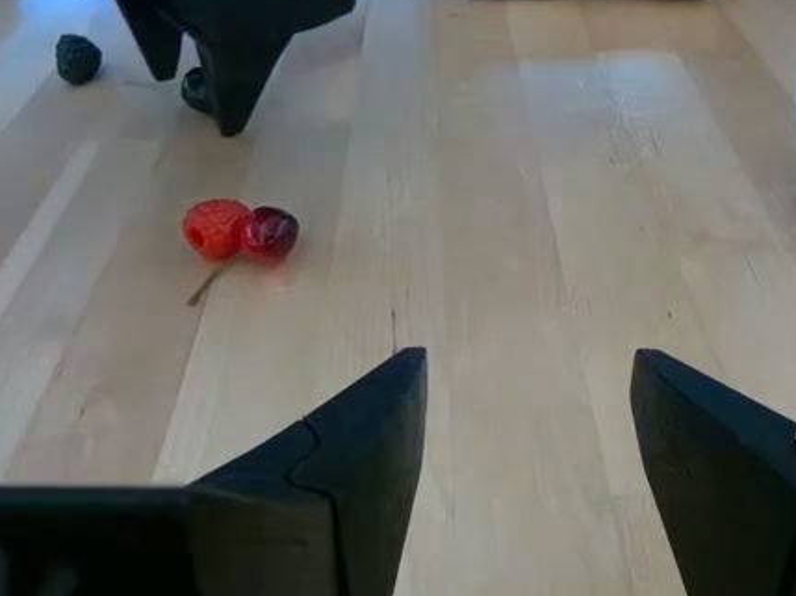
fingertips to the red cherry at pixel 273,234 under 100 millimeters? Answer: no
